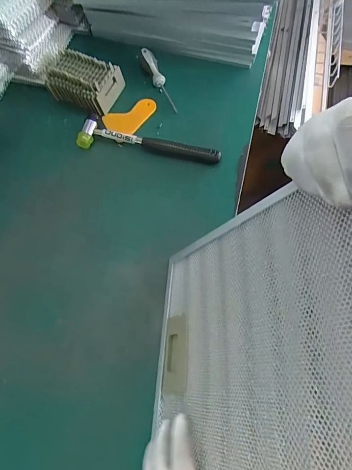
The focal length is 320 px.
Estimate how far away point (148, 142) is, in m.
0.539
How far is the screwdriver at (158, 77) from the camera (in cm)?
61.3
